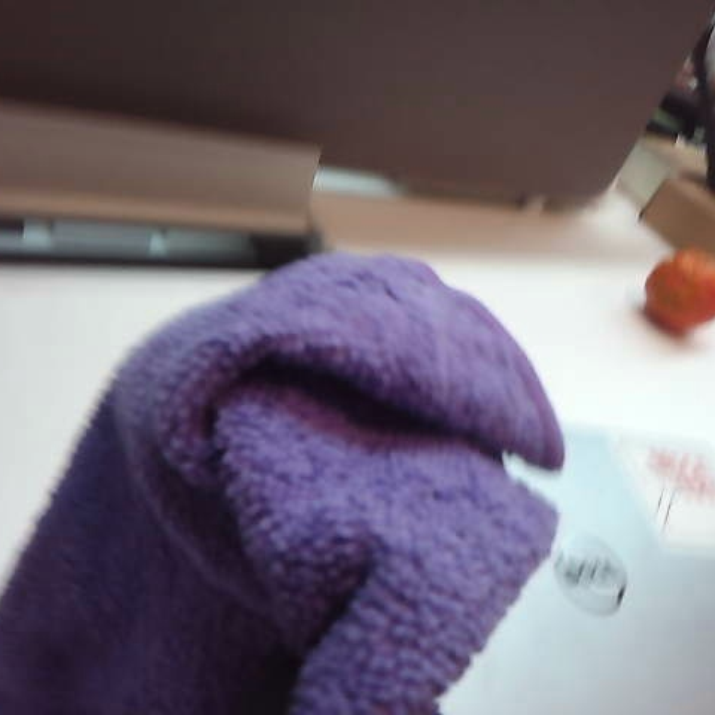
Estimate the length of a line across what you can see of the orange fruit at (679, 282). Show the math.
True size: about 7.7 cm
Opposite edges: (664, 258), (706, 324)
Size in the image = sqrt((706 - 664)^2 + (324 - 258)^2) = 78 px
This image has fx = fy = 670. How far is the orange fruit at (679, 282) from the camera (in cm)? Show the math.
Depth = focal length * true size / size in the image = 670 * 7.7 / 78 = 66.1 cm
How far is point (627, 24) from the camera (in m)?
0.68
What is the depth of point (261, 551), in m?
0.09
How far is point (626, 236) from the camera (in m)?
0.89
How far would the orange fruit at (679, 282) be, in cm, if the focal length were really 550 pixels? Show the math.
Depth = focal length * true size / size in the image = 550 * 7.7 / 78 = 54.3 cm
